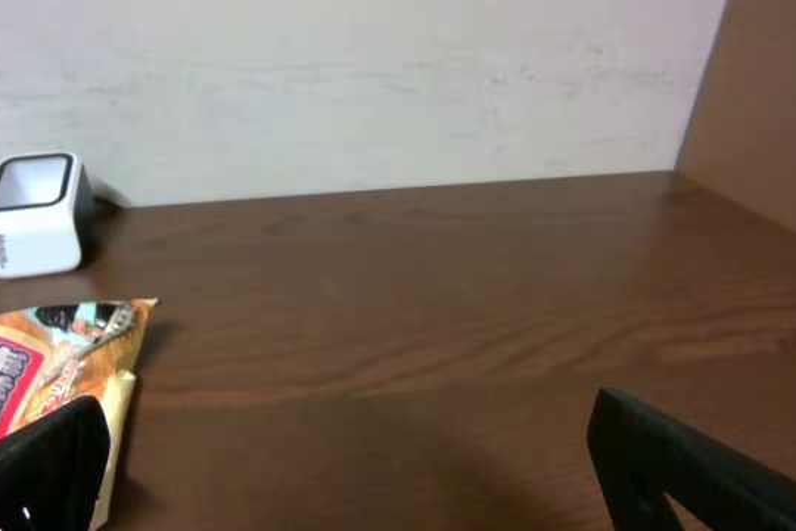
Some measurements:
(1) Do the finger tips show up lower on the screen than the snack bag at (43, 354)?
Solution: yes
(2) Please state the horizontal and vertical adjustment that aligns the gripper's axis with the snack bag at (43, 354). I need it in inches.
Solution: left by 7.2in, then down by 4.0in
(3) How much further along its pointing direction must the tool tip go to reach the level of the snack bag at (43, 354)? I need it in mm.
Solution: around 170mm
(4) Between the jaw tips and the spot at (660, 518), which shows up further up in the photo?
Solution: the jaw tips
